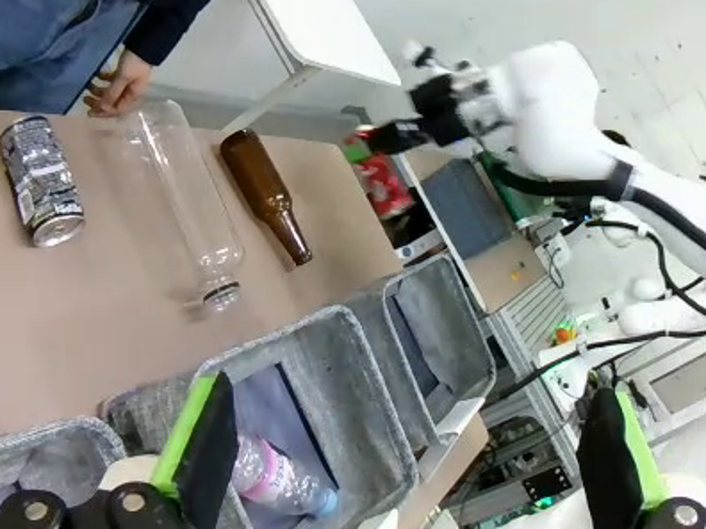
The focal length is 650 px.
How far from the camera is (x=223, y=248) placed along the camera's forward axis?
0.76 meters

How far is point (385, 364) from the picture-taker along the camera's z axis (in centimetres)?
77.6

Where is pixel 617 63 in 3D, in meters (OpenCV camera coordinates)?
(1.332, -1.008, 2.964)

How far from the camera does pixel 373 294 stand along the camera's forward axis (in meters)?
0.78

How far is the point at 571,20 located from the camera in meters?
3.04

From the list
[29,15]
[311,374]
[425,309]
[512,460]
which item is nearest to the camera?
[29,15]

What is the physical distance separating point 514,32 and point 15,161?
3.11 m

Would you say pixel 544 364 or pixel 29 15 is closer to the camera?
pixel 29 15

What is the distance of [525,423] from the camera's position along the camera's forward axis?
213.2 cm

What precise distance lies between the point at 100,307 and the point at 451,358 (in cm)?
61.8

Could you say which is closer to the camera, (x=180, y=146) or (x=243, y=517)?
(x=243, y=517)

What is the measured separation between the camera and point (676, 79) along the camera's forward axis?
2.84 m

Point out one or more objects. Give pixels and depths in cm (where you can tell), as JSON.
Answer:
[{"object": "clear cup", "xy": [177, 198]}, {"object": "dark can", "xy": [40, 180], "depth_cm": 52.2}]

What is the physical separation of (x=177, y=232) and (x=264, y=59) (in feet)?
6.67

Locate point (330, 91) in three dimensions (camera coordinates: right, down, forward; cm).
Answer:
(-11.9, -90.1, 329.6)

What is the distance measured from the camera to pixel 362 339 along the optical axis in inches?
27.47

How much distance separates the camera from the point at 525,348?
2.02 metres

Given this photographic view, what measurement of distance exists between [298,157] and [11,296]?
1.989ft
